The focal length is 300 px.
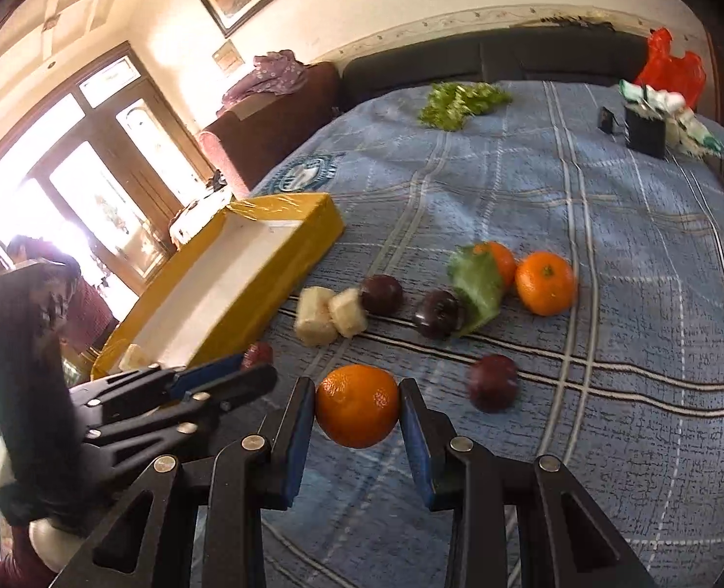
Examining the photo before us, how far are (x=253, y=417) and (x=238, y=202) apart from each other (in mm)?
309

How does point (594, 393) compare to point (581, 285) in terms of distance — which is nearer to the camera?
point (594, 393)

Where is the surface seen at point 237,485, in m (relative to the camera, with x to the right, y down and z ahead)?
(-0.029, 0.045, 0.056)

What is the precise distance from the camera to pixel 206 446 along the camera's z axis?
3.98 inches

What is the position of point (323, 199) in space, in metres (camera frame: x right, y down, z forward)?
(-0.035, -0.088, 0.269)

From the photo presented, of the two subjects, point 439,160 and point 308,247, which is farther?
point 439,160

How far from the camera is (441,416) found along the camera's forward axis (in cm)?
9.2

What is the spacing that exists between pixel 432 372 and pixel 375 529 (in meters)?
0.093

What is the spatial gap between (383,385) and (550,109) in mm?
477

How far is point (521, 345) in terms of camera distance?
0.152 metres

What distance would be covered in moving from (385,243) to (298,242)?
0.075 m

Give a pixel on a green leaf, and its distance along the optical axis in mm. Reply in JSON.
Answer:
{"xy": [475, 284], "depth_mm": 163}

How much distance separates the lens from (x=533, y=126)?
11.77 inches

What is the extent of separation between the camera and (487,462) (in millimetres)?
65

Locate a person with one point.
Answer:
(26, 254)

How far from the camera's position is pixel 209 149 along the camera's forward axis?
3.947 feet

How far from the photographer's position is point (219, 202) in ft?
6.329

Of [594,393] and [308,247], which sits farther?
[308,247]

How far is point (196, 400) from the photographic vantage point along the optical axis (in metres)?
0.118
